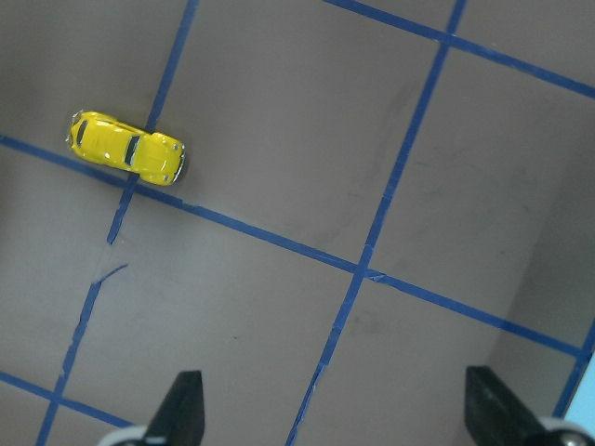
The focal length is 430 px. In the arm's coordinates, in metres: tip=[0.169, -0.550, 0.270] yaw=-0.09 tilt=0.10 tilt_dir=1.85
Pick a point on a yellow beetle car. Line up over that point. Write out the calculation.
Yellow beetle car: pixel (102, 139)
Going straight down, the gripper lands at: (322, 279)
Error right in the picture: about -0.200 m
Error up in the picture: about 0.139 m
Picture right, in the arm's axes = (cos(yaw), sin(yaw)) = (cos(-0.09), sin(-0.09)) = (0.996, -0.090)
Picture up, in the arm's axes = (-sin(yaw), cos(yaw)) = (0.090, 0.996)
Move = error right * picture right + error up * picture up = -0.200 * (0.996, -0.090) + 0.139 * (0.090, 0.996) = (-0.187, 0.156) m
New position = tip + move = (0.169, -0.550) + (-0.187, 0.156) = (-0.018, -0.394) m
Distance to move = sqrt((-0.187)^2 + 0.156^2) = 0.244 m
Lined up before the move (within 0.02 m)? 0.244 >= 0.02, so no
